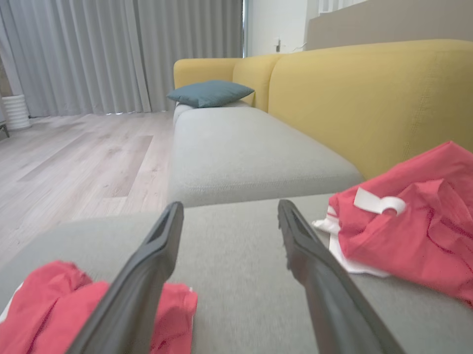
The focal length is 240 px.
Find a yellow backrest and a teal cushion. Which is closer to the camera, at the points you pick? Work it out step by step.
Yellow backrest: at (382, 98), depth ≈ 65.5 cm
Teal cushion: at (209, 92), depth ≈ 162.4 cm
Depths: 65.5 < 162.4
Answer: yellow backrest
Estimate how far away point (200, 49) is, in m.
3.281
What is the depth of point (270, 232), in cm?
36.5
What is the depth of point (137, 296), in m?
0.064
